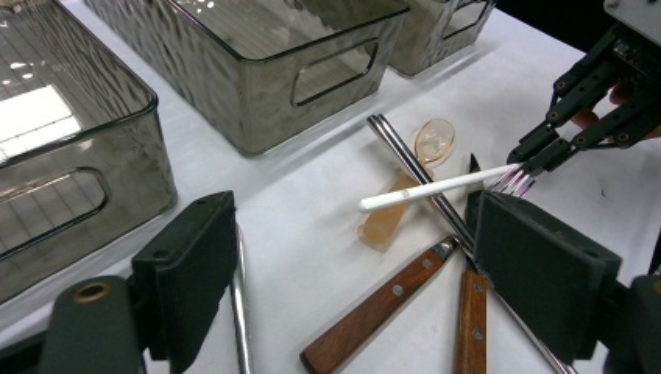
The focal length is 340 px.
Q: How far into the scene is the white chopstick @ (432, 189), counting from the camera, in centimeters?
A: Estimated at 20.7 cm.
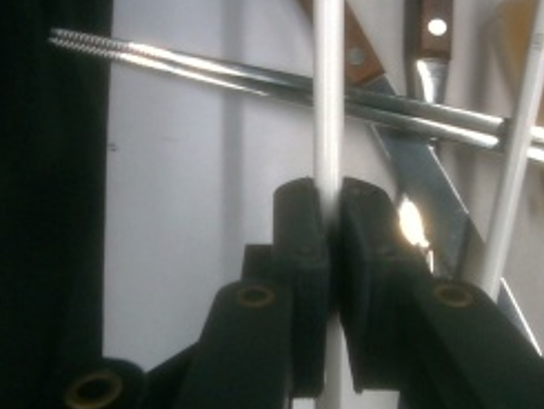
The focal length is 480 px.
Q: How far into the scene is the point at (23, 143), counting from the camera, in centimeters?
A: Estimated at 18.7 cm.
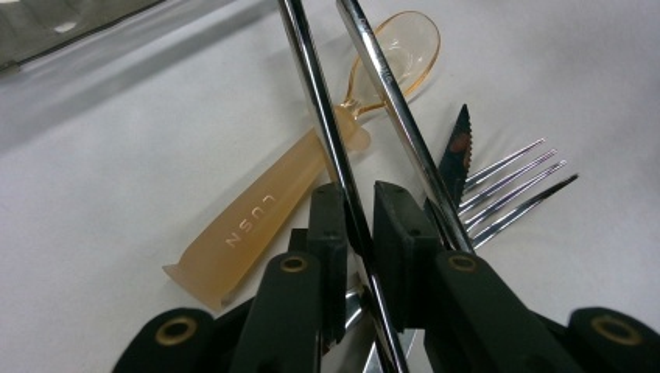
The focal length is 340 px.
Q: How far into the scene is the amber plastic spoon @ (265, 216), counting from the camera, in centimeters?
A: Estimated at 10.4 cm.
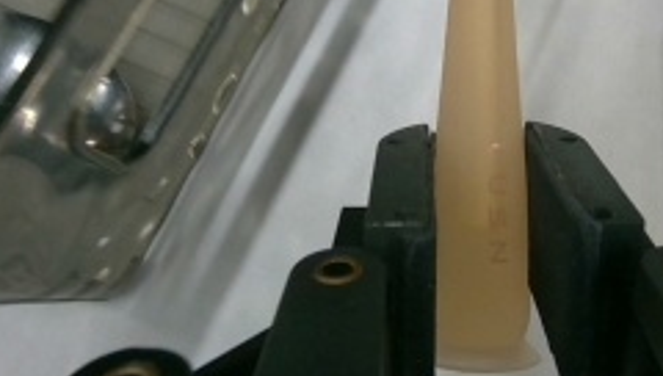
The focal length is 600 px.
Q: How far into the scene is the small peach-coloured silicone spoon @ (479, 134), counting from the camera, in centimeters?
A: Estimated at 8.4 cm.
